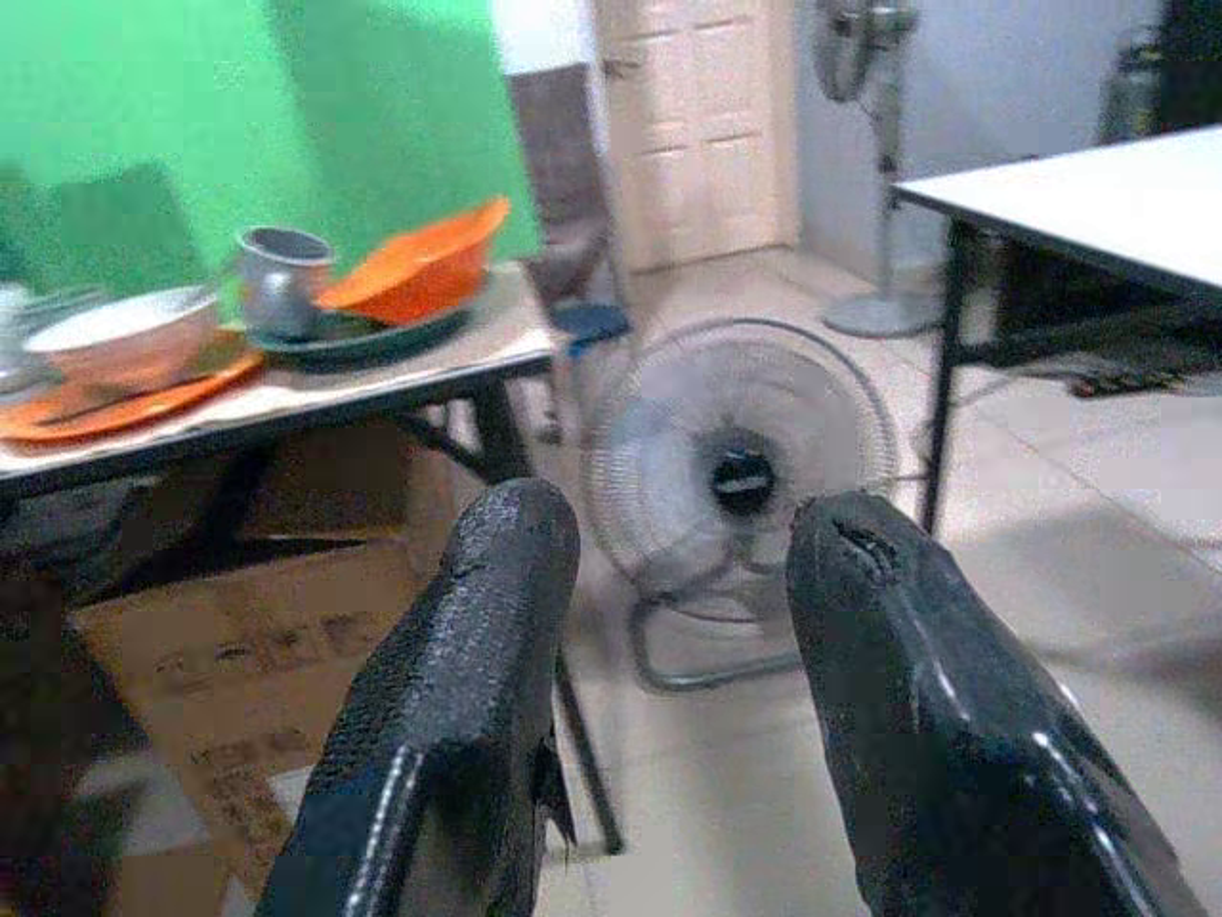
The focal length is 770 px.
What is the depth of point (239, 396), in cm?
64.3
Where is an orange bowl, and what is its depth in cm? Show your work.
Location: (422, 272)
Endpoints: (328, 308), (487, 248)
Span in pixels = √((487 - 328)² + (308 - 248)²) = 170 px
Real span ≈ 14.6 cm
Distance from the camera = focal length × real span / span in pixels = 770 × 14.6 / 170 = 66.1 cm
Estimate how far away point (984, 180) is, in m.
0.919
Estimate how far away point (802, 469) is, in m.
1.112
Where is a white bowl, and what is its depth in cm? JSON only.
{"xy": [138, 342], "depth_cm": 63.8}
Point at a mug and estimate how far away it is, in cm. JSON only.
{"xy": [281, 262], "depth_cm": 66.7}
